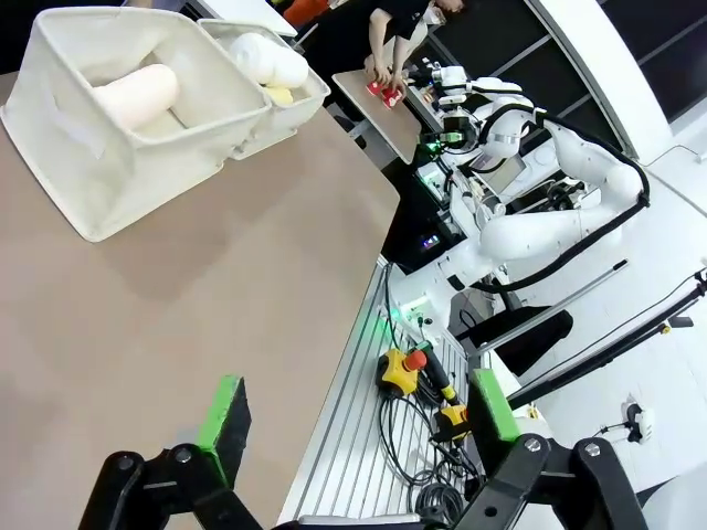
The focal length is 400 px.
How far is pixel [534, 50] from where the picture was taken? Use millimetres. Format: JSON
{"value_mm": 3157}

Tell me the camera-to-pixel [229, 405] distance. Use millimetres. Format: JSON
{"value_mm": 115}

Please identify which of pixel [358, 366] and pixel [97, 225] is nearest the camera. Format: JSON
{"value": "pixel [97, 225]"}

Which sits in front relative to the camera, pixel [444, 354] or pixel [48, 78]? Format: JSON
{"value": "pixel [48, 78]"}

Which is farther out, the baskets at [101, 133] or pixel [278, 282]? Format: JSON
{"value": "pixel [278, 282]"}

